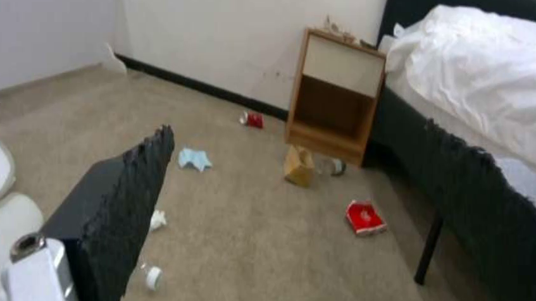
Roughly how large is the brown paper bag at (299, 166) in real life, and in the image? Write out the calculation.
Physical span ≈ 15.7 cm
Edge pixels: (294, 183), (305, 148)
Span in pixels = √((305 - 294)² + (183 - 148)²) = 37 px
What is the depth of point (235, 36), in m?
1.751
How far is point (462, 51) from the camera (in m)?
0.892
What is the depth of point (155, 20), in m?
1.750
